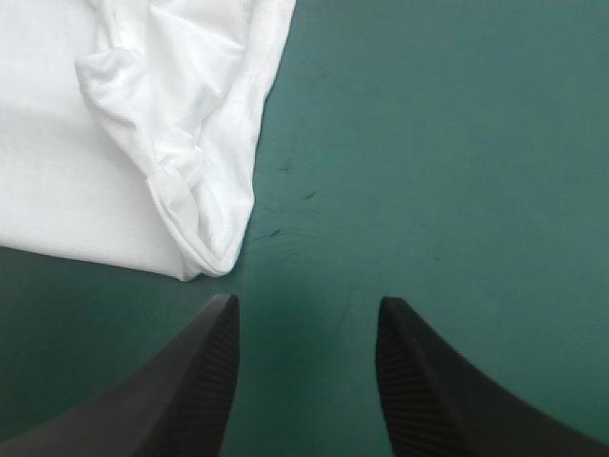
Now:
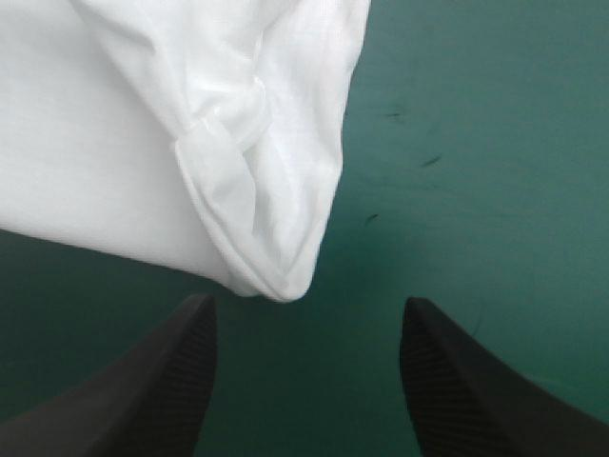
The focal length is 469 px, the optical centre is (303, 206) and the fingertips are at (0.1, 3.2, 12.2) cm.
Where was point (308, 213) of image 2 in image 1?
[233, 228]
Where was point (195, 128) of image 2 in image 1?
[159, 170]
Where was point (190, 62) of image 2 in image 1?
[156, 136]
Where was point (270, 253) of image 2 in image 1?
[209, 249]
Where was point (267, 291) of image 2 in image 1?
[207, 266]
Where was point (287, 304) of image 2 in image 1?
[220, 279]
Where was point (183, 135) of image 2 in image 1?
[152, 174]
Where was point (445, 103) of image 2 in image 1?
[315, 161]
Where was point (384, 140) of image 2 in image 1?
[280, 184]
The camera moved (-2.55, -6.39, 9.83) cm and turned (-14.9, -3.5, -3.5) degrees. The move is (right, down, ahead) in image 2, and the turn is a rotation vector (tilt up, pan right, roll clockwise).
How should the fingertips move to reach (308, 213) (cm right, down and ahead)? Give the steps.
Same point in image 1: (233, 228)
Lens distortion: small
Without the rotation = (233, 228) rotated by (14.9, 3.5, 3.5) degrees = (263, 101)
Parallax in y = 101 - 213 = -112 px
Pixels from centre = 101 - 206 = -105 px
Depth = (focal length * move down - pixels from centre * move ahead) / parallax = (469 * (-6.39) - (-105) * 9.83) / (-112) = (-2996.91 - (-1032.15)) / (-112) = -1964.76 / (-112) = 17.5 cm
Right of the camera = (x - centre x) * depth / focal length = (308 - 303) * 17.5 / 469 = 0.2 cm
Down from the camera = (y - centre y) * depth / focal length = (213 - 206) * 17.5 / 469 = 0.3 cm
Offset = (right, down, depth) - fingertips = (0.2, 0.3, 17.5) - (0.1, 3.2, 12.2) = (0.1, -2.9, 5.3) cm
If I closed now, would that point be between the fingertips? no
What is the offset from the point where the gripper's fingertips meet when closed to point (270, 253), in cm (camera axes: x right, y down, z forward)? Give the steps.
Same point in image 1: (209, 249)
Lens distortion: small
Without the rotation = (209, 249) rotated by (14.9, 3.5, 3.5) degrees = (239, 121)
Parallax in y = 121 - 253 = -132 px
Pixels from centre = 121 - 206 = -85 px
Depth = (focal length * move down - pixels from centre * move ahead) / parallax = (469 * (-6.39) - (-85) * 9.83) / (-132) = (-2996.91 - (-835.55)) / (-132) = -2161.36 / (-132) = 16.4 cm
Right of the camera = (x - centre x) * depth / focal length = (270 - 303) * 16.4 / 469 = -1.2 cm
Down from the camera = (y - centre y) * depth / focal length = (253 - 206) * 16.4 / 469 = 1.6 cm
Offset = (right, down, depth) - fingertips = (-1.2, 1.6, 16.4) - (0.1, 3.2, 12.2) = (-1.3, -1.6, 4.2) cm
If I closed now, would that point be between the fingertips? no
